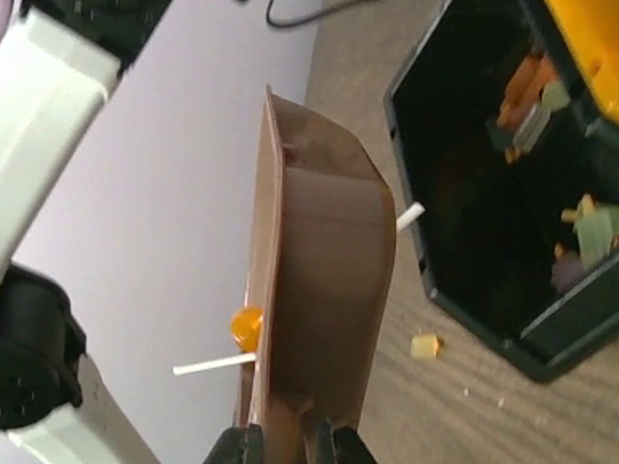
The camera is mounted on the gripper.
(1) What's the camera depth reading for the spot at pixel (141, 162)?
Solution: The depth is 798mm.
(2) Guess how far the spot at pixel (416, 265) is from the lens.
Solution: Looks like 469mm.
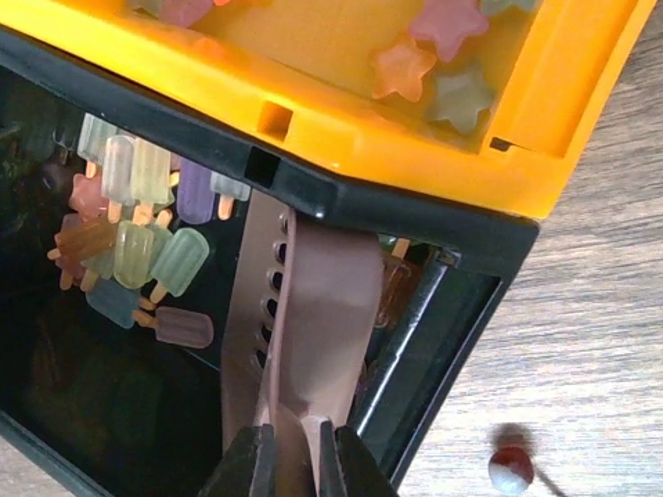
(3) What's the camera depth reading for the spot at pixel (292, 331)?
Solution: The depth is 112mm.
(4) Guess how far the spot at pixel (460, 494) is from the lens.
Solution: Looks like 196mm.
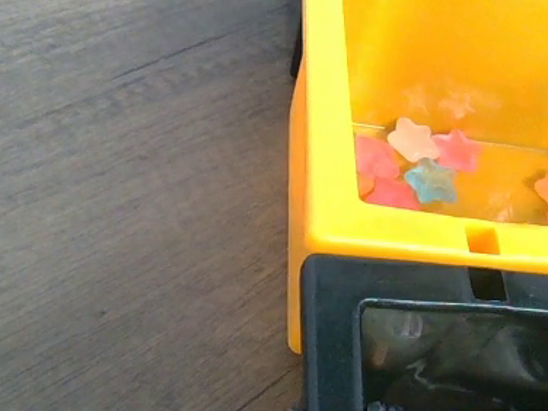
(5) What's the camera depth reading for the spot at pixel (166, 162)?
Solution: The depth is 212mm.
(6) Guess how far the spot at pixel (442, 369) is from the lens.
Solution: Looks like 123mm.
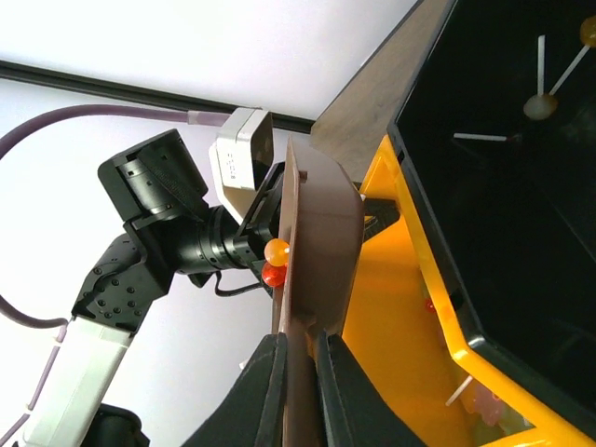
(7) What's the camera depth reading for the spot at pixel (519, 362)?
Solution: The depth is 111mm.
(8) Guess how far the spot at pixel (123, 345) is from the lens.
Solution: Looks like 330mm.
